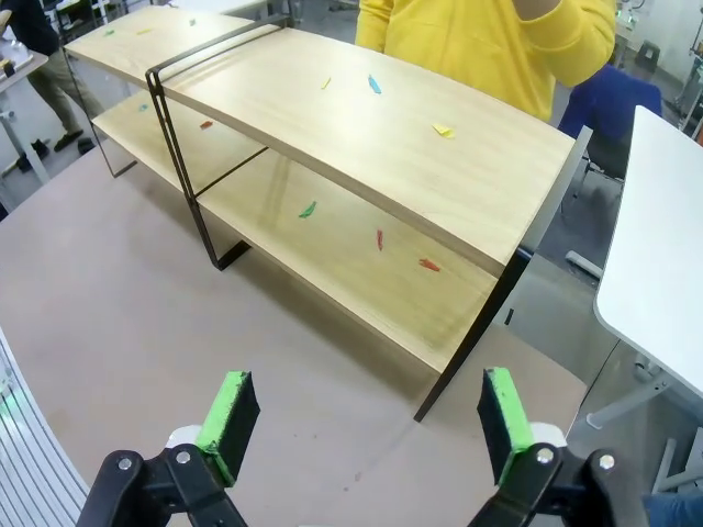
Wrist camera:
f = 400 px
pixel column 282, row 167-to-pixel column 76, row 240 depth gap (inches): 4.7
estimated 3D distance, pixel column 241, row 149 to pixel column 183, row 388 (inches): 14.5
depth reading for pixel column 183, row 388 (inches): 20.4
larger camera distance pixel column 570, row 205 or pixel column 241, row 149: pixel column 570, row 205
